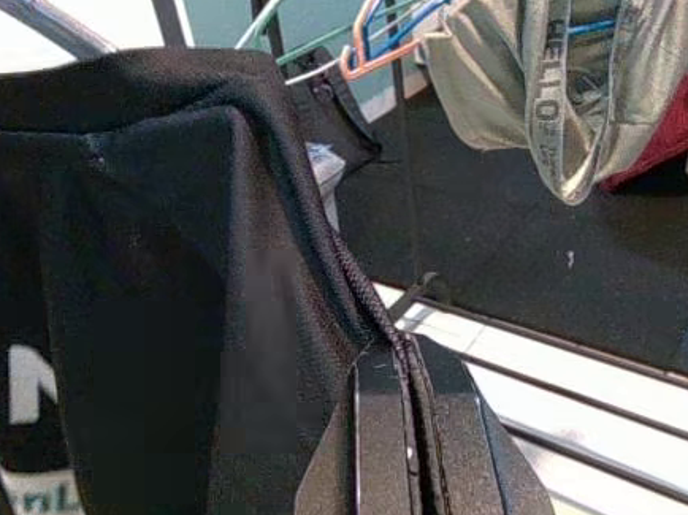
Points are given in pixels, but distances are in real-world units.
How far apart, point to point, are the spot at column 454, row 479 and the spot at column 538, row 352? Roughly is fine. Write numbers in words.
one hundred twenty centimetres

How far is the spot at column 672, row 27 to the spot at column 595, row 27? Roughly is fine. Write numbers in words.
seven centimetres

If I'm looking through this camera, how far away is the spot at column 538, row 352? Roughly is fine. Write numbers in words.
one hundred twenty-one centimetres

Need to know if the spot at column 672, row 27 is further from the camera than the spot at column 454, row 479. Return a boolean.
true

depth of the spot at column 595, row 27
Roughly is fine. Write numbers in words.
sixty centimetres

